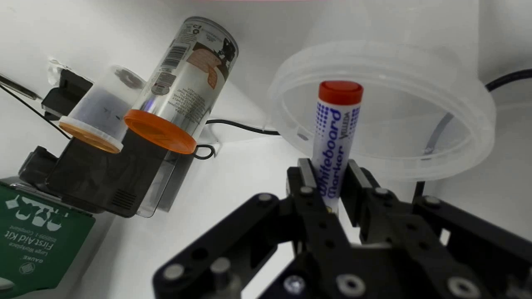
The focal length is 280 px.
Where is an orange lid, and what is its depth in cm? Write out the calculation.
Pixel: (152, 127)
Edge pixels: (125, 115), (195, 147)
Span in pixels = √((195 - 125)² + (147 - 115)²) = 77 px
Real span ≈ 7.4 cm
Distance = focal length · real span / span in pixels = 280 · 7.4 / 77 = 26.9 cm
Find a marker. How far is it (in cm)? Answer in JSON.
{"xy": [341, 92], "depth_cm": 12.9}
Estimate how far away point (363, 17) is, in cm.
23.7
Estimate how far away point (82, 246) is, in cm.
104.8
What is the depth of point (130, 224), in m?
0.943
